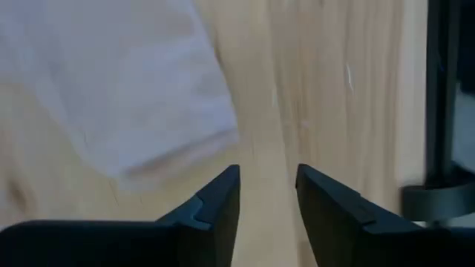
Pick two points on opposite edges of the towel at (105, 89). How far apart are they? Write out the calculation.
Physical size: about 12.3 cm
Edge pixels: (30, 89), (227, 89)
Apparent size = 227 - 30 = 197 px
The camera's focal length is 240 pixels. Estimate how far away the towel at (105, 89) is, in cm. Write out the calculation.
Depth = focal length * physical size / apparent size = 240 * 12.3 / 197 = 15.0 cm
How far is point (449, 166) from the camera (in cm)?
17.1
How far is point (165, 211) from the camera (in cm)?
17.2
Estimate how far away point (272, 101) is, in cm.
15.6
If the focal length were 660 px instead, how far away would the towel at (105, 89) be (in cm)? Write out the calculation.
Depth = focal length * physical size / apparent size = 660 * 12.3 / 197 = 41.2 cm
